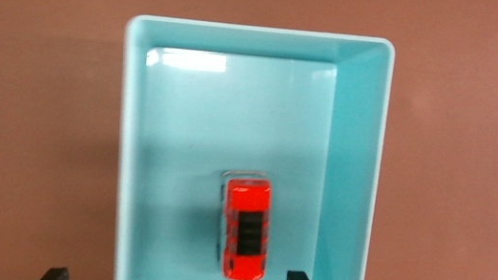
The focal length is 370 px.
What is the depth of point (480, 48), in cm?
45.0
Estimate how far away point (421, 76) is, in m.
0.448
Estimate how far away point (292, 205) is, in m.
0.456
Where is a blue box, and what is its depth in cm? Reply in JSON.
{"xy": [284, 103], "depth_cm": 44.0}
